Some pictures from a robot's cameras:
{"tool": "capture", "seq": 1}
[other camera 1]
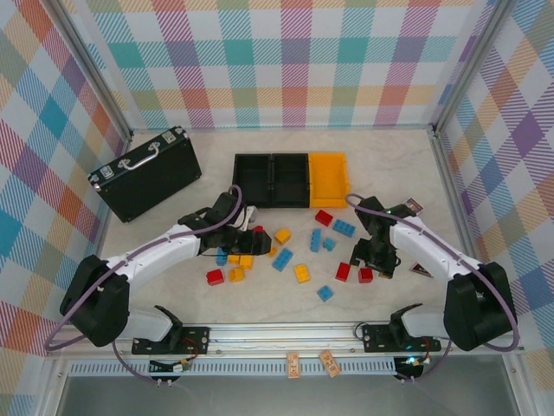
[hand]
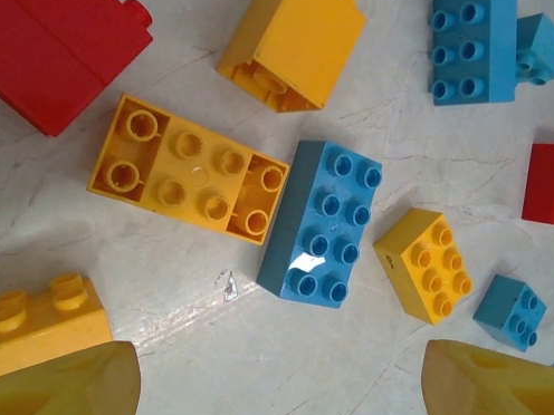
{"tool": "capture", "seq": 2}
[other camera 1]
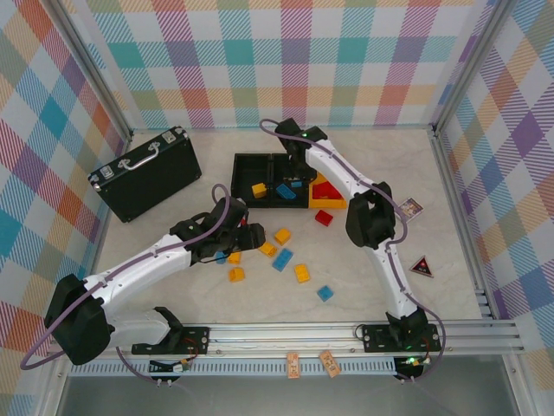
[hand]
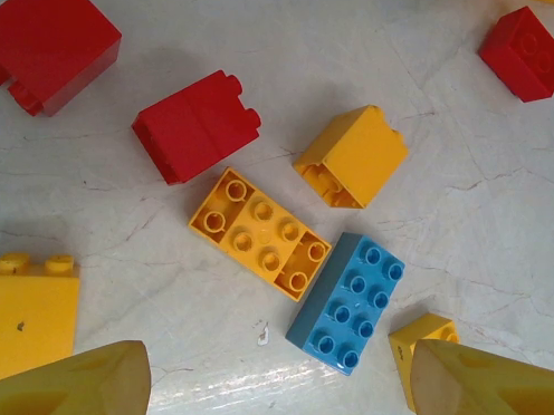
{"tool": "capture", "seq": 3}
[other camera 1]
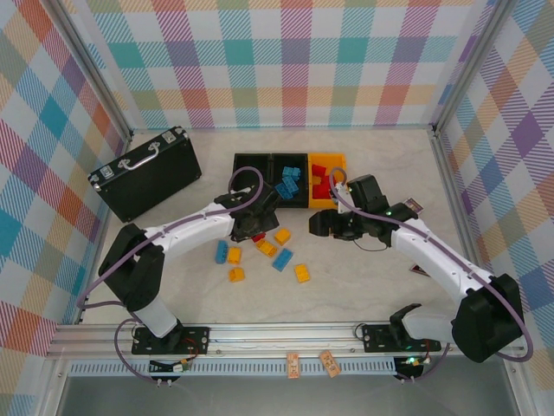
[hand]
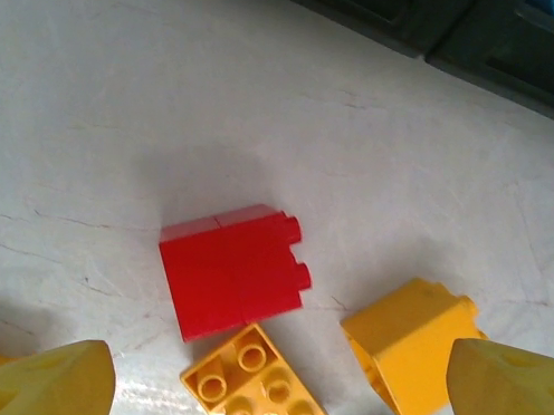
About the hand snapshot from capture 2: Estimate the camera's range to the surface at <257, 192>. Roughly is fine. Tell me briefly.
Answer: Approximately 0.20m.
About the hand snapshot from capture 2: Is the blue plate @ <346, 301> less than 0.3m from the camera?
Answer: yep
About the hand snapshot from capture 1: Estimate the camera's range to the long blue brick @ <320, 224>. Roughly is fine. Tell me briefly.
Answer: It's about 0.17m away.
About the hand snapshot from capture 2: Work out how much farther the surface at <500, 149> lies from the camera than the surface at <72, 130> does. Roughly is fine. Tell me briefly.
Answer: 0.10m more distance.
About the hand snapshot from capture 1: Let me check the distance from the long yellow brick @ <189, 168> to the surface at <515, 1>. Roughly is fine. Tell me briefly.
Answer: Estimated: 0.17m.
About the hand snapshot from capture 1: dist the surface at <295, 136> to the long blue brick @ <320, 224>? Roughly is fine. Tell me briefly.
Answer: That's roughly 0.04m.
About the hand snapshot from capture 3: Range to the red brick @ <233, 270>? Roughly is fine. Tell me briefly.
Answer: It's about 0.13m away.
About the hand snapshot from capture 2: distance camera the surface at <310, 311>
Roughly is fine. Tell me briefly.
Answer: Depth: 0.22m.
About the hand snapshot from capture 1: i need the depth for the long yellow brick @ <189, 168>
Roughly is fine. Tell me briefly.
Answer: Depth: 0.14m.
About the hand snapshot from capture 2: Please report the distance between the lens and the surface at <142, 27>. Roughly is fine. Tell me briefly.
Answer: Roughly 0.19m from the viewpoint.
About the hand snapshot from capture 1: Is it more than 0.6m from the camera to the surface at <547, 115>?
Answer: nope
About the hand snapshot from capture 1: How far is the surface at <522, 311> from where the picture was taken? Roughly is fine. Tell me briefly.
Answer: 0.25m from the camera.
